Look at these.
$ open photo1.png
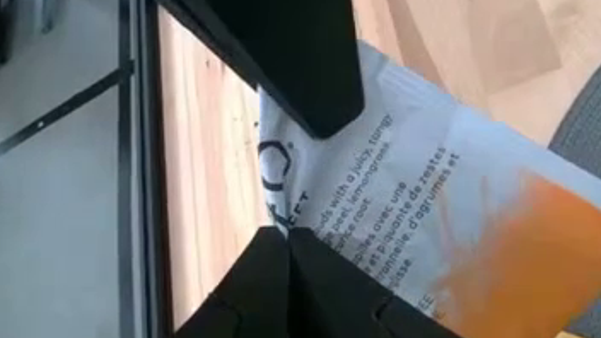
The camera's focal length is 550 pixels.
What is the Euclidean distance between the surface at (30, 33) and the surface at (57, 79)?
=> roughly 0.47 m
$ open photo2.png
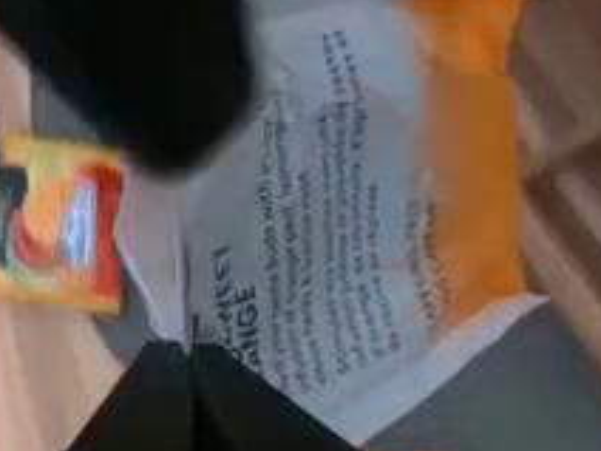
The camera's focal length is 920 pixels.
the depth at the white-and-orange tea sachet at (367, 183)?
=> Depth: 0.13 m.
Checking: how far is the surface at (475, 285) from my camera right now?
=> I'd estimate 0.14 m.
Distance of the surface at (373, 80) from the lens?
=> Somewhere near 0.13 m.
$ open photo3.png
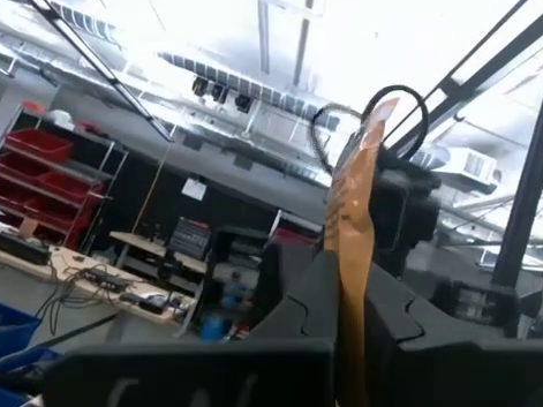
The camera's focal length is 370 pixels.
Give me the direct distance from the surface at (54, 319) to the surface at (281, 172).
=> That's roughly 3.09 m.
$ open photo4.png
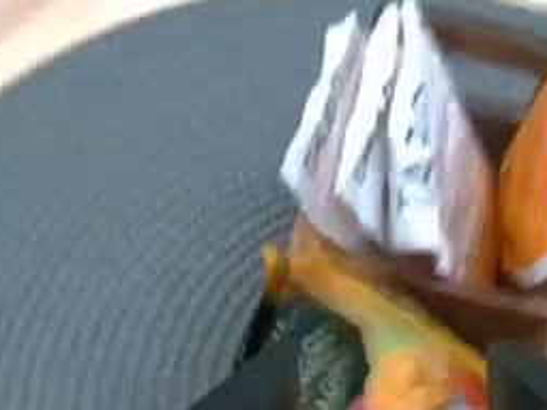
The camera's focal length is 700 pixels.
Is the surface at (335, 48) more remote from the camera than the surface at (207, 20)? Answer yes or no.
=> no
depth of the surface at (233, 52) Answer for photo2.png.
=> About 0.07 m.
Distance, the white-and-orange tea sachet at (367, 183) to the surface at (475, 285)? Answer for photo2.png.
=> approx 0.03 m
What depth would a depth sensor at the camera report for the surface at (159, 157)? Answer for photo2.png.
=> Depth: 0.07 m.
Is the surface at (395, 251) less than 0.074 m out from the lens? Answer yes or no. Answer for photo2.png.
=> no
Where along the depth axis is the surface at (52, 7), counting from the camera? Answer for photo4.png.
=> Estimated at 0.30 m.
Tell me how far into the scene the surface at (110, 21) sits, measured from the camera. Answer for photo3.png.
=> 4.15 m from the camera.
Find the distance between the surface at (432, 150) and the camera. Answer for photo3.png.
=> 4.22 m.
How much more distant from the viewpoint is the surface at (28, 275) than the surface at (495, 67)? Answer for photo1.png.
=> It's 1.73 m farther away.
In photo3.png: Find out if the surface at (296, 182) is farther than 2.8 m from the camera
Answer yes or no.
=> yes
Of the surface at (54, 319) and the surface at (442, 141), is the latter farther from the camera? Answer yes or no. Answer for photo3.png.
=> yes
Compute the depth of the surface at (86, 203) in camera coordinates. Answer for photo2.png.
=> About 0.35 m.
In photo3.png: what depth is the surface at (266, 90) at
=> About 4.25 m.
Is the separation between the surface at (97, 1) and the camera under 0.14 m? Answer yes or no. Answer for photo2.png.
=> yes
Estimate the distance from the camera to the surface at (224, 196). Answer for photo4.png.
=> Maybe 0.25 m.
